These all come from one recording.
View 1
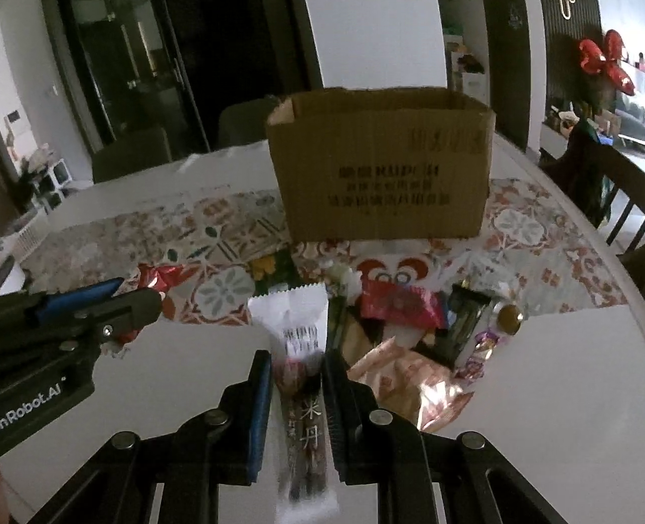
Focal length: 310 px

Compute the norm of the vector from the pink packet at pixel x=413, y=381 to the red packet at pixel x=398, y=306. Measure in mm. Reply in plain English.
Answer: The distance separating the pink packet at pixel x=413, y=381 and the red packet at pixel x=398, y=306 is roughly 84 mm.
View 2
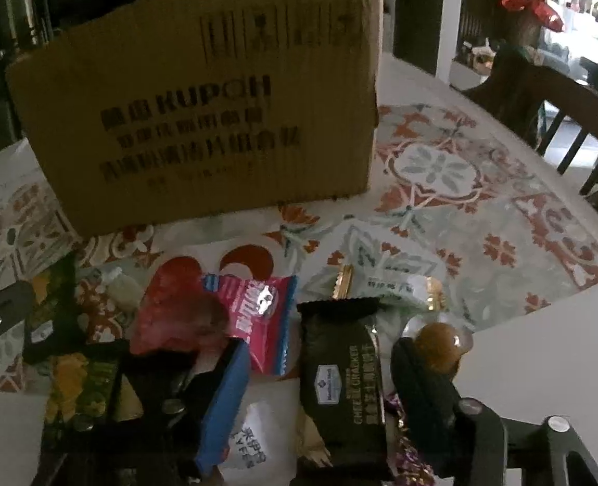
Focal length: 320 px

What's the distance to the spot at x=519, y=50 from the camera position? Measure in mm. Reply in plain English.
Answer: Along the camera's viewing axis, the spot at x=519, y=50 is 411 mm out.
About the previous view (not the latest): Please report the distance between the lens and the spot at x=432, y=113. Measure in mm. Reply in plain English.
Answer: The spot at x=432, y=113 lies at roughly 250 mm from the camera.
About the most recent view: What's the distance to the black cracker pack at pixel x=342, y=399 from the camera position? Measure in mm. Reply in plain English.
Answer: The black cracker pack at pixel x=342, y=399 appears at a camera distance of 120 mm.
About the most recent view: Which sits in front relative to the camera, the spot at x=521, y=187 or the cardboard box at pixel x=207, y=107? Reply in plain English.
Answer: Depth-wise, of the spot at x=521, y=187 and the cardboard box at pixel x=207, y=107, the nearer is the cardboard box at pixel x=207, y=107.
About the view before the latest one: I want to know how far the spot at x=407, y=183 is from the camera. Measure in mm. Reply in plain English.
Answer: Looking through the camera, the spot at x=407, y=183 is about 304 mm away.
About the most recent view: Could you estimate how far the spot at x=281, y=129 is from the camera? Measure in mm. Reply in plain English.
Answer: In camera coordinates, the spot at x=281, y=129 has a depth of 179 mm.
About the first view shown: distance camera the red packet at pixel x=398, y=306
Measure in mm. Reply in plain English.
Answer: The distance from the camera to the red packet at pixel x=398, y=306 is 256 mm.
